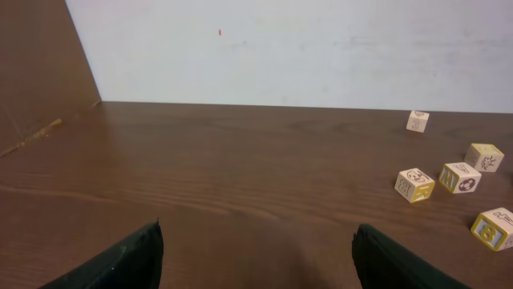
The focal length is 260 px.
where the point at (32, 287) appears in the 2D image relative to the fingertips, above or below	below
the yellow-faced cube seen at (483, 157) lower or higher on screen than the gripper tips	higher
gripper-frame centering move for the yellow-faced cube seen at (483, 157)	right by 32.1cm and down by 10.5cm
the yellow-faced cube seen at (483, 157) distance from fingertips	42.1cm
